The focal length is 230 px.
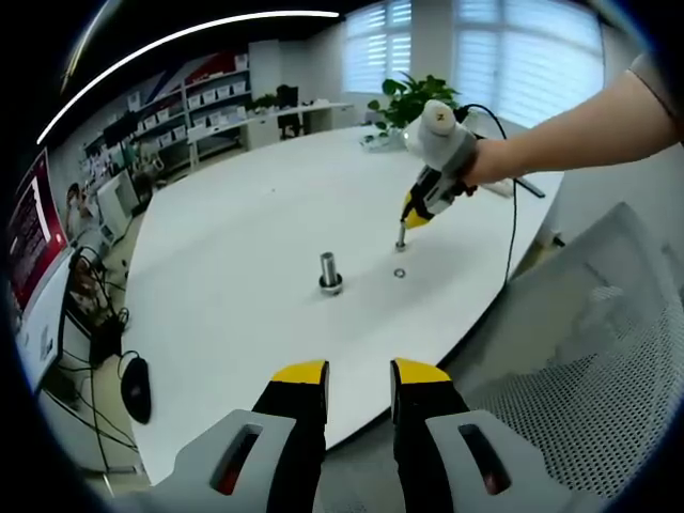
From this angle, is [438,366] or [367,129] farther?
[367,129]

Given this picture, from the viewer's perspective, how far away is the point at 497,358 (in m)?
0.248

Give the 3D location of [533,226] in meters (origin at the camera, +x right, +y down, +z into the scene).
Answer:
(0.509, -0.098, 0.495)

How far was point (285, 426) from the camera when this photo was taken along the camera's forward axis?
56 mm

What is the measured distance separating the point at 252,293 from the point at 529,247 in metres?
0.607

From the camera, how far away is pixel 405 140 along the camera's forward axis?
0.249m

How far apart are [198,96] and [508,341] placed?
559.3cm

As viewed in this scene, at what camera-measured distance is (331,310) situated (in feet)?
1.061

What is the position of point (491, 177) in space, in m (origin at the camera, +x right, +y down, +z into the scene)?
(0.173, -0.105, 0.239)

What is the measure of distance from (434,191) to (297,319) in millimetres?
264

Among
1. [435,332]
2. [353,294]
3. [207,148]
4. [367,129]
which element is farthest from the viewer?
[207,148]

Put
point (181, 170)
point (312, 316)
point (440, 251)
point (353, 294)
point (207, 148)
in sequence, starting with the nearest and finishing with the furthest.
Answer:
1. point (312, 316)
2. point (353, 294)
3. point (440, 251)
4. point (181, 170)
5. point (207, 148)

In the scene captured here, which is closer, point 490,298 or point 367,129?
point 490,298

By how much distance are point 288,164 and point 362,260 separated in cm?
59.5

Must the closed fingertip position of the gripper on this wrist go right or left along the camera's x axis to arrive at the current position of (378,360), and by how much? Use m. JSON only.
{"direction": "right", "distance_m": 0.032}

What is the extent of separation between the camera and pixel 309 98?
13.079 feet

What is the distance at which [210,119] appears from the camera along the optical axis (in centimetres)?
336.8

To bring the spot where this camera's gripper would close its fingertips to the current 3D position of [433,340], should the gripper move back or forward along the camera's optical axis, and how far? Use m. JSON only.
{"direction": "forward", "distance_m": 0.160}

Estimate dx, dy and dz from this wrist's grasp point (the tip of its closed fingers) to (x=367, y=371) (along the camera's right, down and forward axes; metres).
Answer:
(0.017, 0.088, 0.133)

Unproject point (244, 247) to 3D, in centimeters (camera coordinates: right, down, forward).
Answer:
(-23.1, -2.6, 42.9)

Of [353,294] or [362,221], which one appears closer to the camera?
[353,294]

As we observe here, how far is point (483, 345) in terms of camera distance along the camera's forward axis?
0.874ft

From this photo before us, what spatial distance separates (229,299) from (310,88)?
5.254 metres

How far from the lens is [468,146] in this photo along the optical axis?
224 mm

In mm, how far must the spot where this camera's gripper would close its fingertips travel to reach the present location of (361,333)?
179

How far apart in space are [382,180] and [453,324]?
0.485m

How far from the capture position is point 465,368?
247 mm
